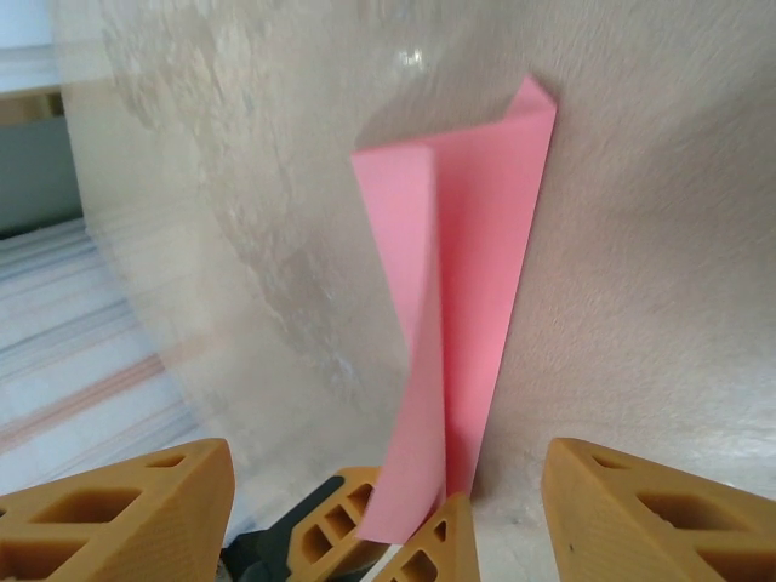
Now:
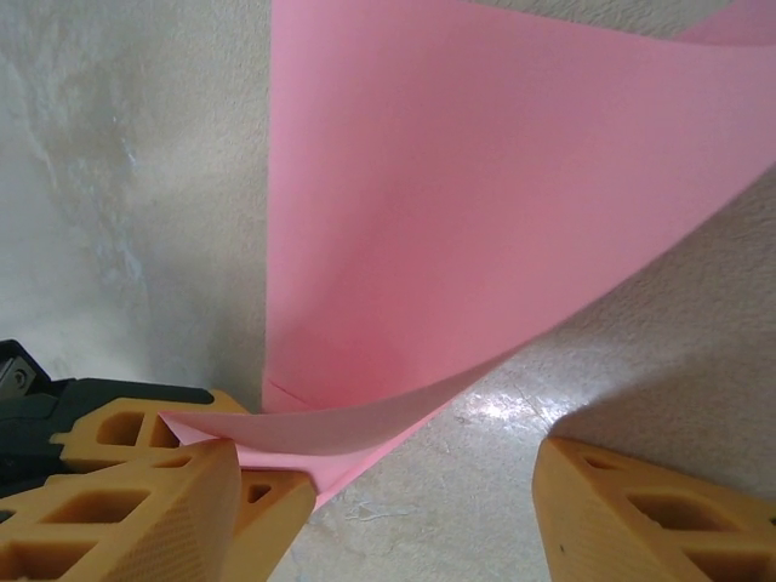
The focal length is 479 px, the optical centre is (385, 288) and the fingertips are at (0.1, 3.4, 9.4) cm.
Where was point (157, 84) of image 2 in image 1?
[333, 248]
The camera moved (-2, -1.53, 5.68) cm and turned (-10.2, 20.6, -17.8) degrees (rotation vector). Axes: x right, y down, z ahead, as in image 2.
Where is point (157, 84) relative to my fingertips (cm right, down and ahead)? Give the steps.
In image 1: (333, 248)
Lens distortion: small, but the point shifts too little to triangulate reliably
Depth by eye ≈ 13.2 cm
Right of the camera = (x - centre x) * depth / focal length = (157 - 385) * 13.2 / 479 = -6.3 cm
Down from the camera = (y - centre y) * depth / focal length = (84 - 288) * 13.2 / 479 = -5.6 cm
Offset = (right, down, depth) - fingertips = (-6.3, -5.6, 13.2) - (0.1, 3.4, 9.4) = (-6.4, -9.0, 3.8) cm
Between the fingers? no
